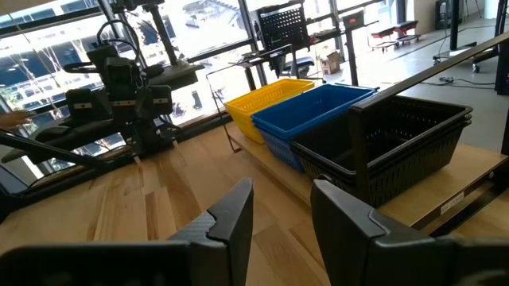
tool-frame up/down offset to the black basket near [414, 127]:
36 millimetres down
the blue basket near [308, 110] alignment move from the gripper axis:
73 millimetres right, then 47 millimetres down
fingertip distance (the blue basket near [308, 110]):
356 millimetres
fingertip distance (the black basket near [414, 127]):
274 millimetres
